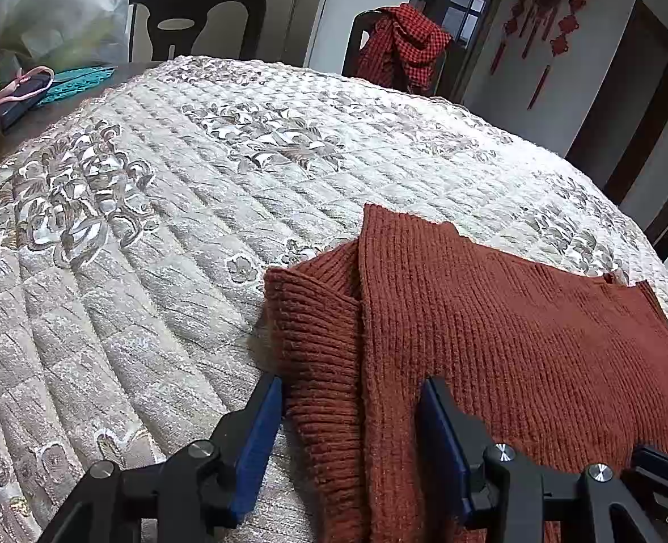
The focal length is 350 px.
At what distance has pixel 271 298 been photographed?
130 millimetres

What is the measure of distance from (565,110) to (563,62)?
0.405 meters

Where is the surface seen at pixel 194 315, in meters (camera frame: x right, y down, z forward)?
(-0.060, 0.018, 0.142)

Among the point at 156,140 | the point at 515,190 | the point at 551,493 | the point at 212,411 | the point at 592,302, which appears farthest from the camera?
the point at 515,190

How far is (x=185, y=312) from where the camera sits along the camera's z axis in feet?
0.465

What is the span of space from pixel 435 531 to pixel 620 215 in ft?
2.237

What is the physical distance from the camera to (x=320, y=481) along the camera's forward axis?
0.299ft

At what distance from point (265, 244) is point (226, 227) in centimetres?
2.7

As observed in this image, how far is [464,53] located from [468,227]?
372.1 centimetres

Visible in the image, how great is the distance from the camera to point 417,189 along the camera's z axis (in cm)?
28.1

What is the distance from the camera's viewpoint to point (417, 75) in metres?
1.048

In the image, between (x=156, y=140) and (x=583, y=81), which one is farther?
(x=583, y=81)

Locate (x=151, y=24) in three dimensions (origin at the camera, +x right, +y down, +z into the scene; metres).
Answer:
(-0.413, -0.559, 0.558)

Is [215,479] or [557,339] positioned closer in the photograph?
[215,479]

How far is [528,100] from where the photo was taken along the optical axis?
2247 millimetres

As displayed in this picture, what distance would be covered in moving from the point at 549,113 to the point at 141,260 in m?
2.798

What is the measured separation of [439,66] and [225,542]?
1397 millimetres

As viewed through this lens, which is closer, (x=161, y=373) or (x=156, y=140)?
(x=161, y=373)

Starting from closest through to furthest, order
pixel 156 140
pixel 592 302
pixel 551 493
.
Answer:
pixel 551 493 < pixel 592 302 < pixel 156 140

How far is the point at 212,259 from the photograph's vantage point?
16.8 centimetres

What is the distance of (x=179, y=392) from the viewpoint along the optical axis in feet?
0.377

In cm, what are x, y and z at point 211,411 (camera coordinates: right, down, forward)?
(-4.4, 5.0, 11.3)

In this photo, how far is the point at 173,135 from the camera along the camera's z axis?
0.264 metres
